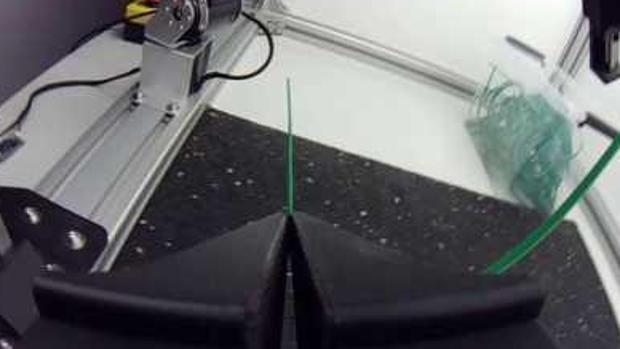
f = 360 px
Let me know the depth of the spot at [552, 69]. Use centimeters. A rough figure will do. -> 58
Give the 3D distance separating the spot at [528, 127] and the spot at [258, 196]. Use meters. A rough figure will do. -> 0.37
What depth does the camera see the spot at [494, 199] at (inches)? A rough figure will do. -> 18
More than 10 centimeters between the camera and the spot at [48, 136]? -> yes
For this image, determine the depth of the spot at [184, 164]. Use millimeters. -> 331
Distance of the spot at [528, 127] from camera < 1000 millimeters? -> yes
